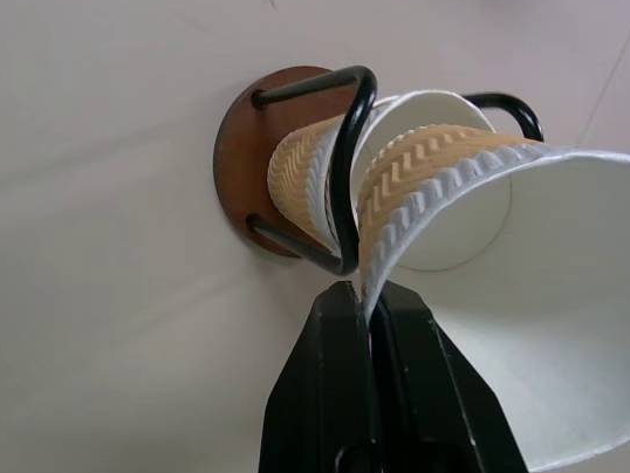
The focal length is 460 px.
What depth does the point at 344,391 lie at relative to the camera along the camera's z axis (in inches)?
2.42

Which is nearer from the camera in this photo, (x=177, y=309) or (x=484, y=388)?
(x=484, y=388)

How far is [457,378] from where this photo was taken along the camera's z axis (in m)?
0.066

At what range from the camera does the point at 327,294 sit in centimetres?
8.5

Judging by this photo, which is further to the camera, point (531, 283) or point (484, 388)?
point (531, 283)

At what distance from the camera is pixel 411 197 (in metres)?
0.087

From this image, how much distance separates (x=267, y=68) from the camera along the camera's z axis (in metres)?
0.262

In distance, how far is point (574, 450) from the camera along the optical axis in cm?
10.1

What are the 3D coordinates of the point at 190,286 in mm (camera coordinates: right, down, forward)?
(-70, 28, 257)

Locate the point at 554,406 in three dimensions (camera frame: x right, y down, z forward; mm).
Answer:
(57, 41, 109)

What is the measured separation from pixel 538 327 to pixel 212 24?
8.42 inches

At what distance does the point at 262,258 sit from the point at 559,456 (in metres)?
0.195

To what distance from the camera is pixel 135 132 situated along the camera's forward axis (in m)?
0.233

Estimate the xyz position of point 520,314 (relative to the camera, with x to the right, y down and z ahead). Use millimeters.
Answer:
(57, 22, 128)

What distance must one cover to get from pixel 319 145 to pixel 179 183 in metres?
0.100

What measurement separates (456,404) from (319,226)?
0.414ft

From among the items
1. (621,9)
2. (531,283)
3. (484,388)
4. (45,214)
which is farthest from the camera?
(621,9)

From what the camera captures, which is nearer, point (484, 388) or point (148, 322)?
point (484, 388)

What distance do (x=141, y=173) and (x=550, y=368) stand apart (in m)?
0.203

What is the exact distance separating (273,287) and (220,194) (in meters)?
0.067

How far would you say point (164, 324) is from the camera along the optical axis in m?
0.254

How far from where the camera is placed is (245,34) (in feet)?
0.827

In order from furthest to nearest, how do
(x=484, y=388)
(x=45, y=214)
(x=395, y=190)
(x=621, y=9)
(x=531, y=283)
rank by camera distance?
(x=621, y=9) > (x=45, y=214) > (x=531, y=283) > (x=395, y=190) > (x=484, y=388)
